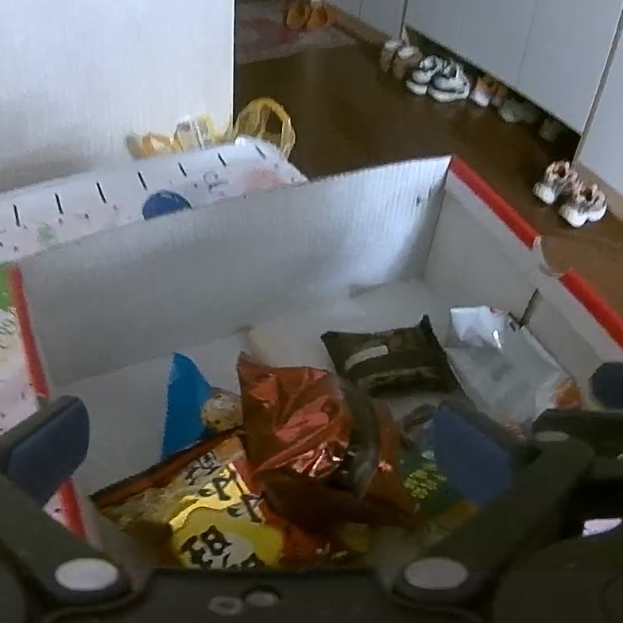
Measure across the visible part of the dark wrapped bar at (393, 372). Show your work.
True span ≈ 4.1 cm
Edges: (387, 330), (397, 396)
Span in pixels = √((397 − 387)² + (396 − 330)²) = 67 px
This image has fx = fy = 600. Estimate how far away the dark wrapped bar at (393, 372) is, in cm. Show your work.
Distance = focal length × true span ÷ span in pixels = 600 × 4.1 ÷ 67 = 36.7 cm
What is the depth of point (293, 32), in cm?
263.0
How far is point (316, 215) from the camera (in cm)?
35.1
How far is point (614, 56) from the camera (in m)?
1.505
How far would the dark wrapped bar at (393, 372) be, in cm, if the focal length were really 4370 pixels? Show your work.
Distance = focal length × true span ÷ span in pixels = 4370 × 4.1 ÷ 67 = 267.4 cm
